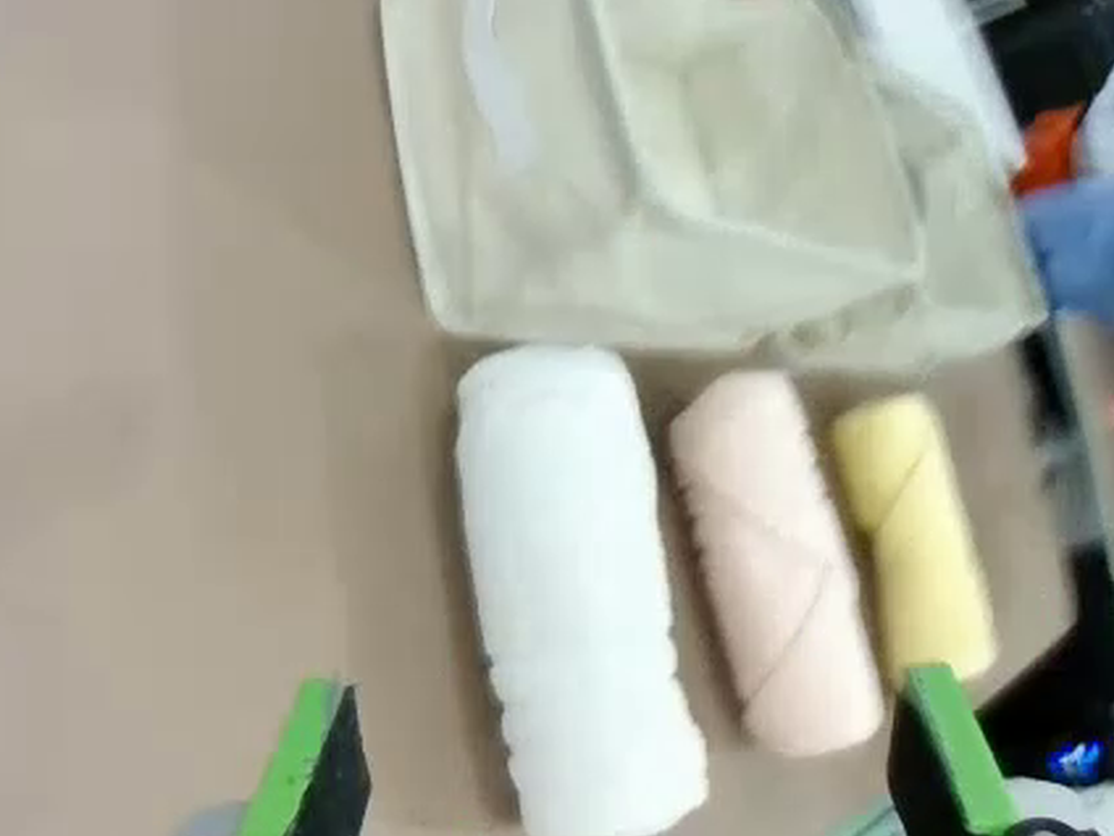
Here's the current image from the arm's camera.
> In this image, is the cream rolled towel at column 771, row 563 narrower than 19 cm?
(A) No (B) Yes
(B)
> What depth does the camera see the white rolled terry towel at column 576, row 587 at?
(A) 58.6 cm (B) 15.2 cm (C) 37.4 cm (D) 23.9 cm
(C)
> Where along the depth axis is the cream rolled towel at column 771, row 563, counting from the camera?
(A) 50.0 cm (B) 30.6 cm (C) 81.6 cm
(A)
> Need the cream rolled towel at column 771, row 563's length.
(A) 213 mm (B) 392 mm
(A)
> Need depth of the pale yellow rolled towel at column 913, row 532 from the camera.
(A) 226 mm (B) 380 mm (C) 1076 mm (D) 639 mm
(D)
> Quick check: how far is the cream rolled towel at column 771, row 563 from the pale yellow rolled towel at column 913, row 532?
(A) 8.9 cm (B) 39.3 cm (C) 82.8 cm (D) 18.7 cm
(D)
